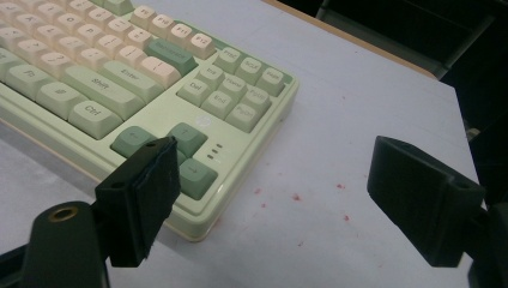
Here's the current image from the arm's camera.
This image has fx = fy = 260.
1. Which way should someone move the keyboard at <120, 78> so it appears centred left-to-right in the photo, with the camera unchanged?
Right.
2. The Ctrl key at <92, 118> narrower than 50 millimetres? Reply YES or NO.
YES.
3. Does the Ctrl key have to shift right or left so it's in the horizontal middle of the photo?
Right.
